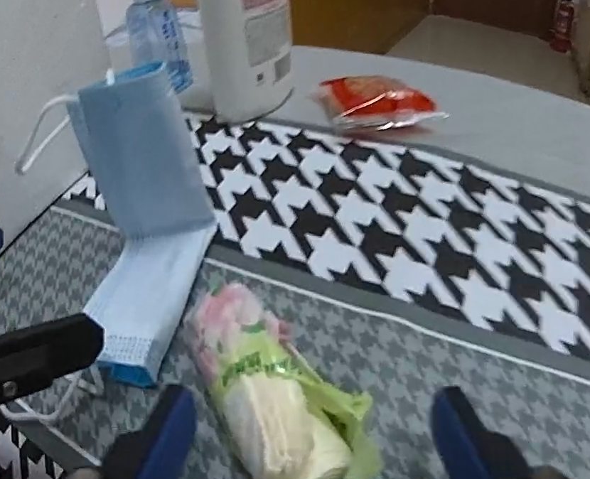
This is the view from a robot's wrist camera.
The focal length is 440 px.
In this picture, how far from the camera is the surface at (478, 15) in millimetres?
I'd say 3025 millimeters.
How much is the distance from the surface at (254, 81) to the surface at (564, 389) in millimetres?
I get 254 millimeters.
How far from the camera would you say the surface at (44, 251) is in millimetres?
Estimated at 219 millimeters.
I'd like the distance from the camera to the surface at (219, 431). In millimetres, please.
Estimated at 140 millimeters.
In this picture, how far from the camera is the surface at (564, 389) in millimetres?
Roughly 138 millimeters.
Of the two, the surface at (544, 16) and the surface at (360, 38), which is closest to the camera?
The surface at (360, 38).
